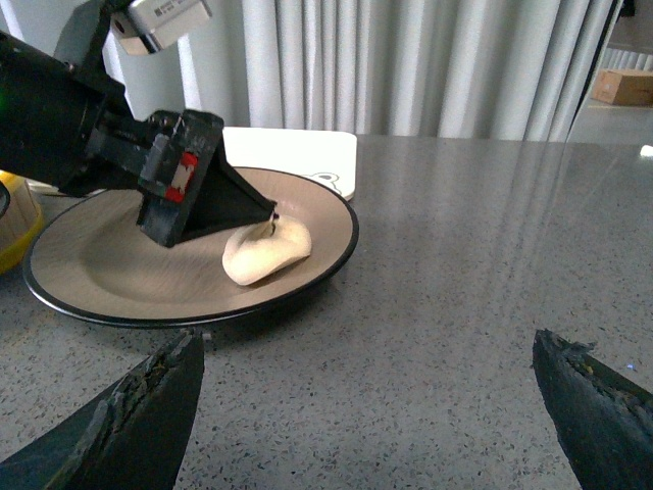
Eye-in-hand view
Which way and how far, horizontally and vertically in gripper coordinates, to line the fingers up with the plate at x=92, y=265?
Left: 0.165 m, then down: 0.074 m
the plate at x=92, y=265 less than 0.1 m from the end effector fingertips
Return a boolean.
False
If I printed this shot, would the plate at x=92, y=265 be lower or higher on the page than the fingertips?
Higher
